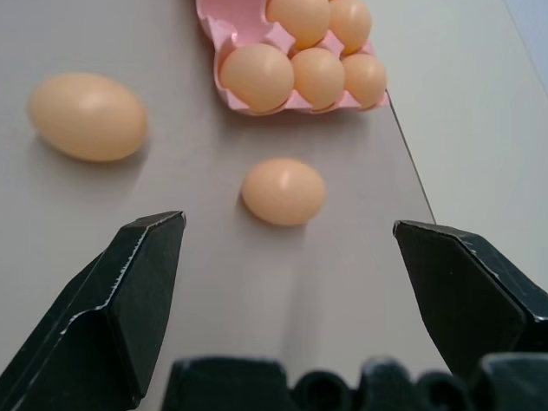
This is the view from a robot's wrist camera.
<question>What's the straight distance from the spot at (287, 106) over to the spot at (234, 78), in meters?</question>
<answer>0.035 meters.</answer>
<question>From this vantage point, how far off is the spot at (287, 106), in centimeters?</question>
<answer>20.3 centimeters.</answer>
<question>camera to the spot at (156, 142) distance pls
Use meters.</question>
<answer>0.183 meters.</answer>
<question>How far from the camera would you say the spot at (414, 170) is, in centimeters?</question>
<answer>29.4 centimeters.</answer>
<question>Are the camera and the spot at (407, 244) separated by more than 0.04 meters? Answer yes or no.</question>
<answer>Yes.</answer>
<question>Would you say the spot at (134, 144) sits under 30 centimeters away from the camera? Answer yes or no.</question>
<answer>Yes.</answer>
